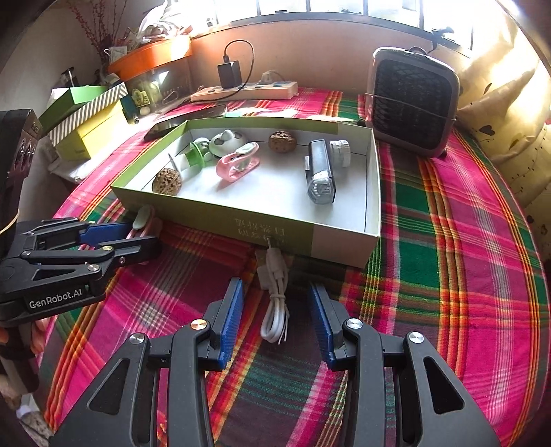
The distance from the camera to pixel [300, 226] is 4.6 in.
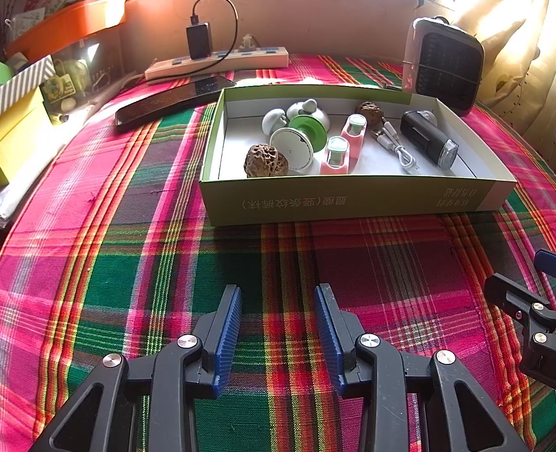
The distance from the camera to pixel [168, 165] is 7.9 in.
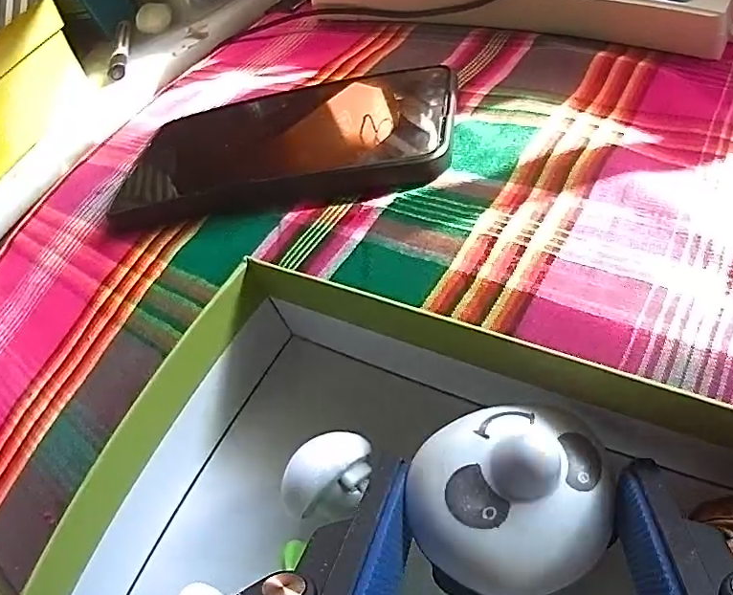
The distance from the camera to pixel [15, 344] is 9.3 in.
